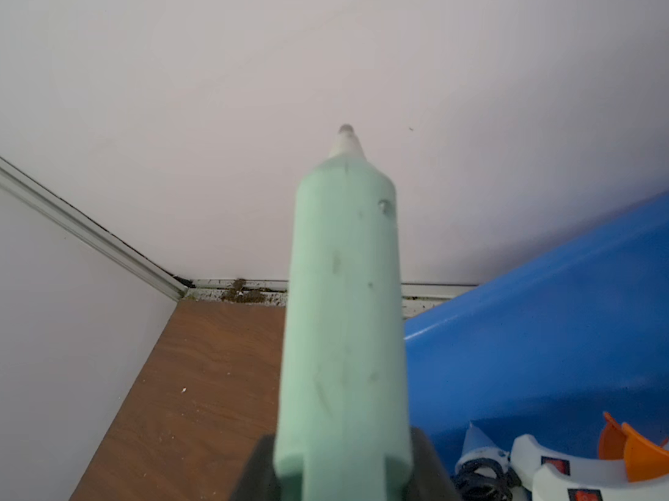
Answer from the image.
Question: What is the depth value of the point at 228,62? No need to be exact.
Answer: 25cm

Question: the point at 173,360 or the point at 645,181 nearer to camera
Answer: the point at 645,181

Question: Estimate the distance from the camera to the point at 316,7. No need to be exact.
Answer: 20cm

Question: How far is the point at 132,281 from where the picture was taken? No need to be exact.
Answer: 77cm

